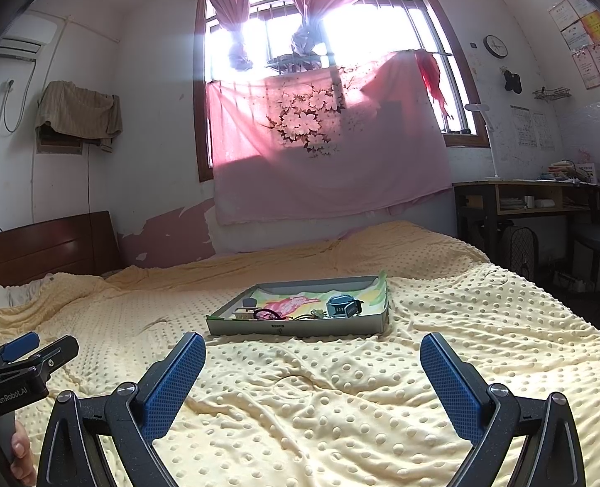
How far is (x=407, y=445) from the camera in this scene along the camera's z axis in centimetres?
15.9

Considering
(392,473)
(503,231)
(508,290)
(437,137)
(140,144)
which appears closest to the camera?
(392,473)

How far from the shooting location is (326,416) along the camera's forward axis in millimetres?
226

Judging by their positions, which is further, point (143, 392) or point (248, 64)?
point (248, 64)

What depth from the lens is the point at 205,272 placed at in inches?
50.66

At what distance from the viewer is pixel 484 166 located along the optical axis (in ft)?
3.830

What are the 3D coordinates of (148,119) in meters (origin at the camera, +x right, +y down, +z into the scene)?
(-1.093, -0.915, 1.451)

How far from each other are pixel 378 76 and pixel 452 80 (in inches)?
20.68

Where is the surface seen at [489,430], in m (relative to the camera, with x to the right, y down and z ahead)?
(0.049, 0.047, 0.038)

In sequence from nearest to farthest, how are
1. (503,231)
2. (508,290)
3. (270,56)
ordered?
(508,290)
(503,231)
(270,56)

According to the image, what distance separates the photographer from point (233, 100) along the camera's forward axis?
1.376m

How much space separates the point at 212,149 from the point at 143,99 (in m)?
0.831

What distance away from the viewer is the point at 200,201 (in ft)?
4.880

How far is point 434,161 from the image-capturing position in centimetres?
118.2

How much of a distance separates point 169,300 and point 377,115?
1318mm

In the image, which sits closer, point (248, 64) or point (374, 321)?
point (374, 321)

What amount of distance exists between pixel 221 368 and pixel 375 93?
1.462 meters

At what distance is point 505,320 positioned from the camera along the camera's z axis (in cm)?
29.3

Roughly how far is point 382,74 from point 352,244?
1.031m

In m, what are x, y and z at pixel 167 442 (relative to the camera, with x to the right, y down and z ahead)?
(-0.143, 0.203, 0.178)

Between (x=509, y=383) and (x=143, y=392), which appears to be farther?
(x=509, y=383)

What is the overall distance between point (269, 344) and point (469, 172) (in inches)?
55.67

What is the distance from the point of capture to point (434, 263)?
26.59 inches
